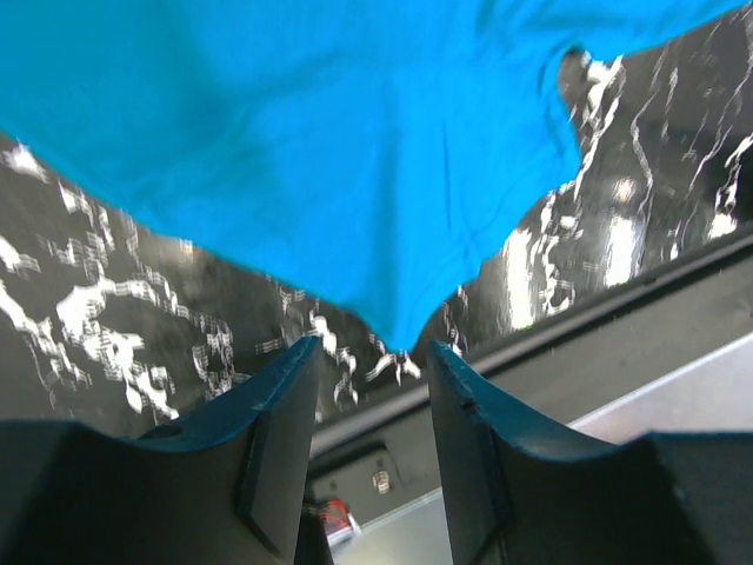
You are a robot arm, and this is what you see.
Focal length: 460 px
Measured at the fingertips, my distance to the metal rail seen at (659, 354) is 40 cm.
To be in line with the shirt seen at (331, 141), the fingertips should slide 2 cm to the left.
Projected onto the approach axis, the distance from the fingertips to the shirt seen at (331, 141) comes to 11 cm.
